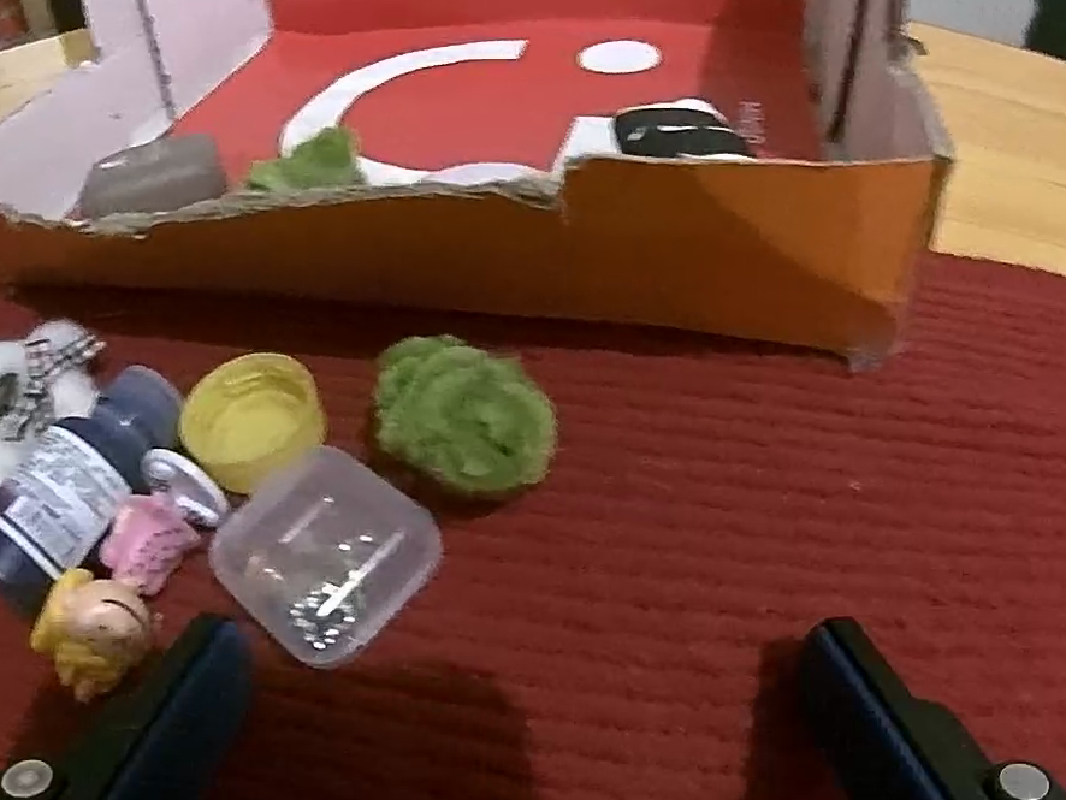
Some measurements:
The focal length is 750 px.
Would lifting the white plush near (4,406) straight up in the picture leave it on the left side of the image? Yes
After a horizontal flip (left swapped with right), which half of the image would the yellow cap near (256,418) be in, left or right? Right
If this photo were mirrored left-to-right, would the blue bottle near (70,484) then appear to the left of the green pompom near (467,424)? No
Rotate the picture 270 degrees clockwise. Does the blue bottle near (70,484) end up below or above the green pompom near (467,424)? Below
Turn this picture upside down. Is the white plush near (4,406) then on the right or left of the yellow cap near (256,418)? Right
